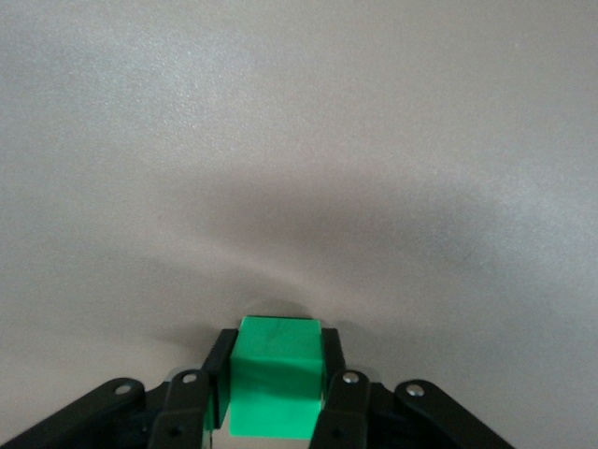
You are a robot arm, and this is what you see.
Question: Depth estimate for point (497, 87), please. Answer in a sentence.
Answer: It's 13.8 cm away.

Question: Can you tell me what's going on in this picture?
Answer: A black robotic gripper is holding a green block between its fingers above a plain, greyish surface.

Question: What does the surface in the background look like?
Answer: Plain, smooth and greyish-beige

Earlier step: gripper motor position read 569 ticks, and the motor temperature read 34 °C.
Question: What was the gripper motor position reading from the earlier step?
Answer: The gripper motor position read 569 ticks.

